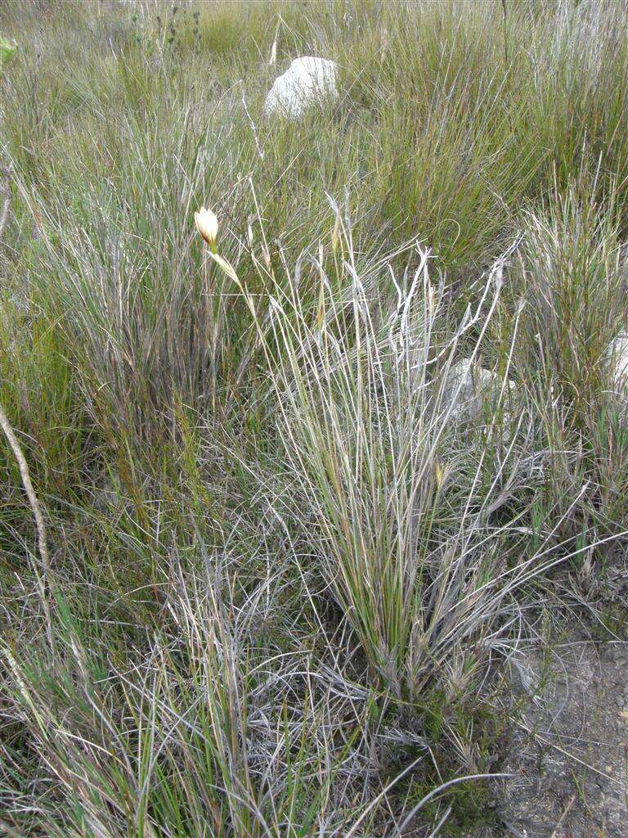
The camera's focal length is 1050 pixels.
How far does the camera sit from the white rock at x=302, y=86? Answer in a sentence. The white rock at x=302, y=86 sits 390 cm from the camera.
